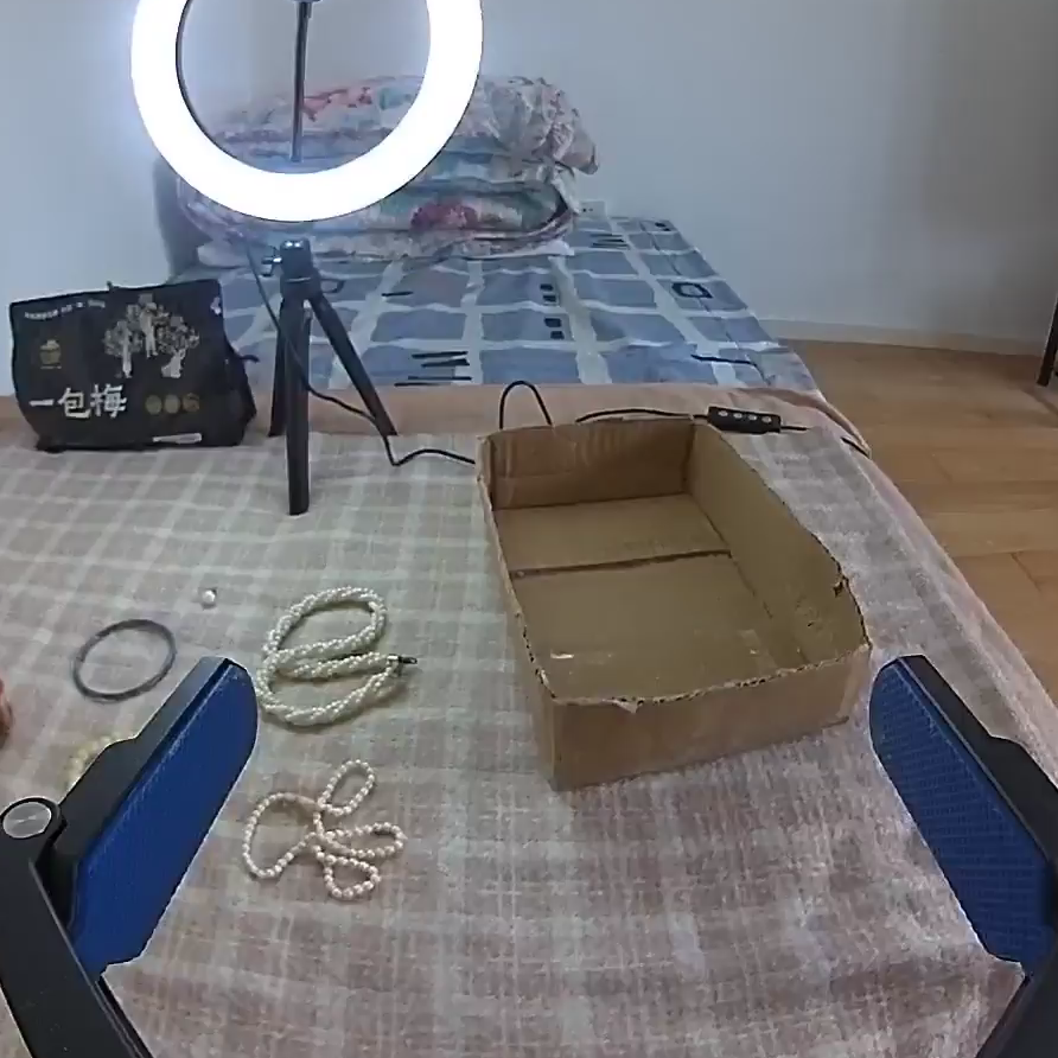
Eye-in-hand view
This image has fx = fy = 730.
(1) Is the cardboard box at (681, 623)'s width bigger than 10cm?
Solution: yes
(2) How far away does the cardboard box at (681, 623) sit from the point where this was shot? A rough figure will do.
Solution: 42cm
